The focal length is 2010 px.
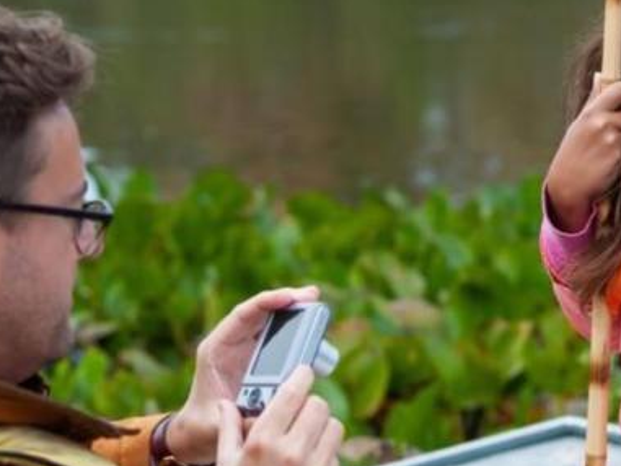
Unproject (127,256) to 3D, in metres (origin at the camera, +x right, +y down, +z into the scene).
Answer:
(-0.61, 0.08, 6.76)

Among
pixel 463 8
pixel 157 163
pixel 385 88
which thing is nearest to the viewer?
pixel 157 163

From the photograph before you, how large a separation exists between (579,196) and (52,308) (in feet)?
2.48

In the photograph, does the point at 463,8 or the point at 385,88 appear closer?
the point at 385,88

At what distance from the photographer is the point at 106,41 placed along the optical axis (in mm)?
17186

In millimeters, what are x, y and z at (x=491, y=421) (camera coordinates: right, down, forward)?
(500, 520, 5558)

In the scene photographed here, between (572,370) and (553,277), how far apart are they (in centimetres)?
292

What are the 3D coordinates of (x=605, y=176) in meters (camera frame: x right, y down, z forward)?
(0.35, -0.07, 2.41)

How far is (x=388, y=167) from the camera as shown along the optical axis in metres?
12.6

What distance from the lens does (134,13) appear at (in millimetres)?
19932

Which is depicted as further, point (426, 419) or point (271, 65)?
point (271, 65)

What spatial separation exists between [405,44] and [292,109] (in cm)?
320

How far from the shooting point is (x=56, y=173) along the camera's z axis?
76.5 inches

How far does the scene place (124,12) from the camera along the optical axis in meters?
20.0

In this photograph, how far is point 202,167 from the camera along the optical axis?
40.9 feet

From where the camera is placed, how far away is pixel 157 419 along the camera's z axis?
2.44 meters

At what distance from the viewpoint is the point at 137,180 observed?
23.6 feet

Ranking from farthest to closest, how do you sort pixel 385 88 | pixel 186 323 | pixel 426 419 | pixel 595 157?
1. pixel 385 88
2. pixel 186 323
3. pixel 426 419
4. pixel 595 157

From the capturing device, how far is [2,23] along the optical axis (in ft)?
6.33

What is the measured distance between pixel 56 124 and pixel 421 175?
1031 cm

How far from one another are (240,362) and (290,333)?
0.54 feet

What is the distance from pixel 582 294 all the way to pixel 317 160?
1039 centimetres

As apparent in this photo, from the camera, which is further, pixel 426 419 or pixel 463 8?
pixel 463 8
